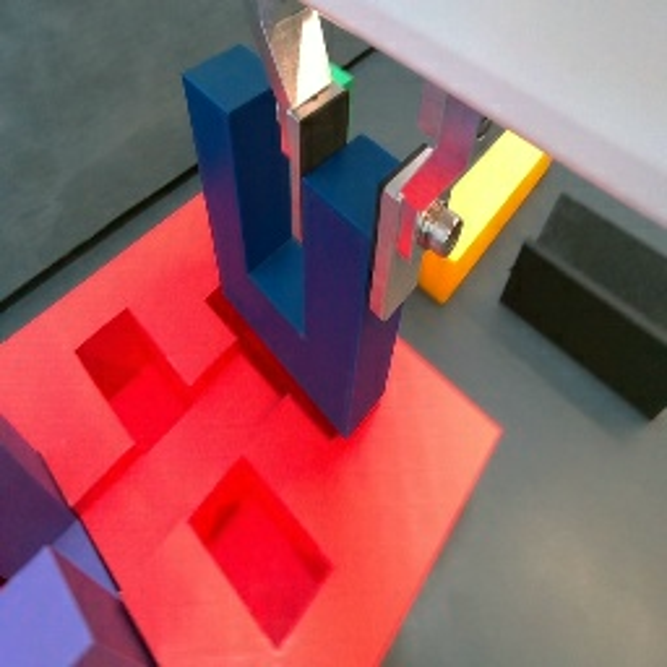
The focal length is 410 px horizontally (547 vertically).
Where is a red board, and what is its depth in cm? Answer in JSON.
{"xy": [233, 527], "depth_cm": 22.9}
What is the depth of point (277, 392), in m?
0.240
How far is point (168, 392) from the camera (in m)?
0.269
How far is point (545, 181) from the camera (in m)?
0.404
